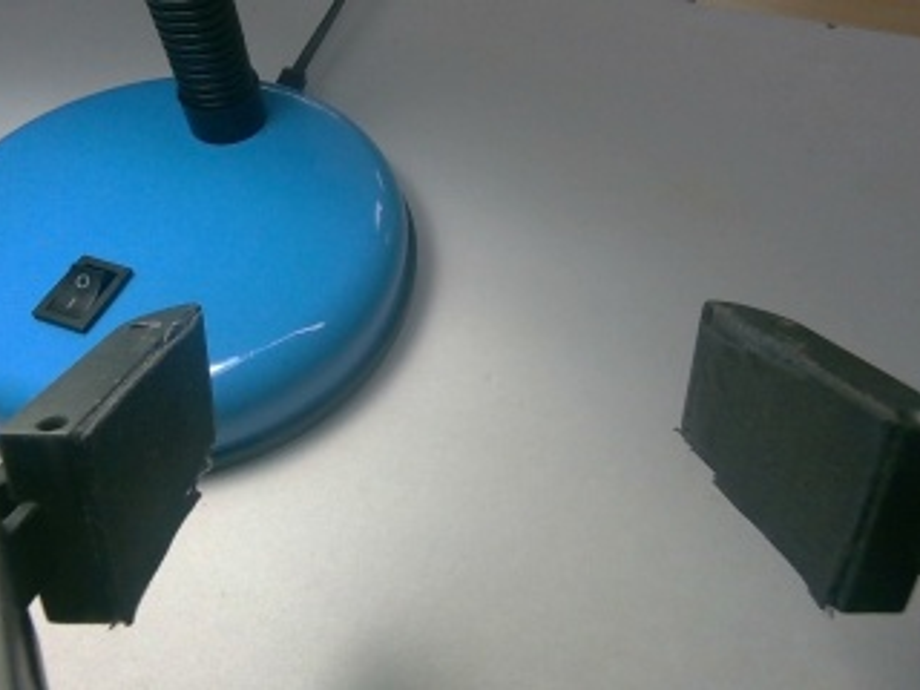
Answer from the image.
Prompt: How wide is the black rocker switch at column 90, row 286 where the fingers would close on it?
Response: 0.8in

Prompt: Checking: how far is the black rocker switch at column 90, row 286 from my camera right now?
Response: 6.2in

